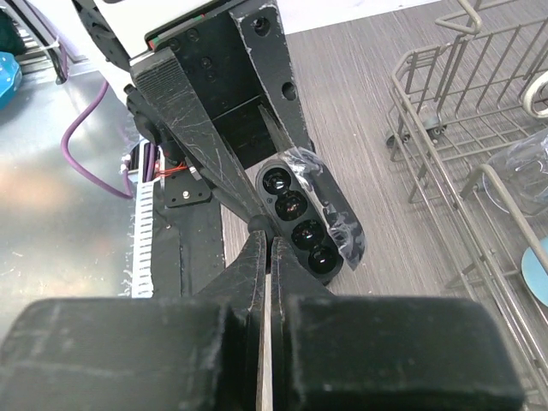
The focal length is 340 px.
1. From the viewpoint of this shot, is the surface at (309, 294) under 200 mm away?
yes
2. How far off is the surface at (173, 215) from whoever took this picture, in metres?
Roughly 0.48 m from the viewpoint.
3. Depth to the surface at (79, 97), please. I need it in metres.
The camera is 0.63 m from the surface at (79, 97).
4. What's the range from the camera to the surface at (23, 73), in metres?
0.69 m, roughly.
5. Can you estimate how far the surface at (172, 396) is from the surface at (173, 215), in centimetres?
Straight line: 47 cm.
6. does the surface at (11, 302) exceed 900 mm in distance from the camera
no
